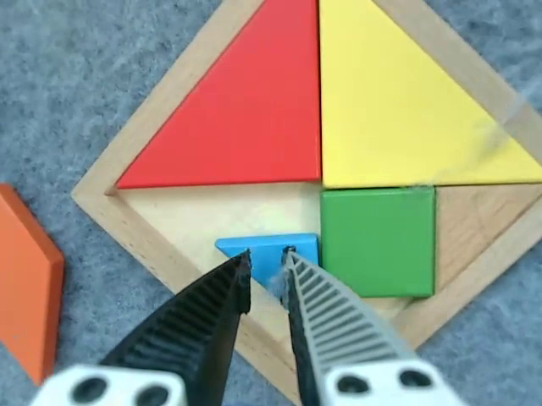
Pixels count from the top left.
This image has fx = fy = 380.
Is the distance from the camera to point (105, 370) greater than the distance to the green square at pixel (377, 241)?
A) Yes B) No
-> B)
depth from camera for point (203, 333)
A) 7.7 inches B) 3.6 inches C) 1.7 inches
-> B)
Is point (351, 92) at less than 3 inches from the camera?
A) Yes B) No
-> B)
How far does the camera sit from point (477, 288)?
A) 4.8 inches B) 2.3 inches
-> A)
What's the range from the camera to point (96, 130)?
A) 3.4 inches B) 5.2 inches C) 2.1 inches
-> B)
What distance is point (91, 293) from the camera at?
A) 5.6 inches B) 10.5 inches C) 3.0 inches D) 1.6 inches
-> A)
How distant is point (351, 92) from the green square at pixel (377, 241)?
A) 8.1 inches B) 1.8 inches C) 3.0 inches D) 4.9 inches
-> B)
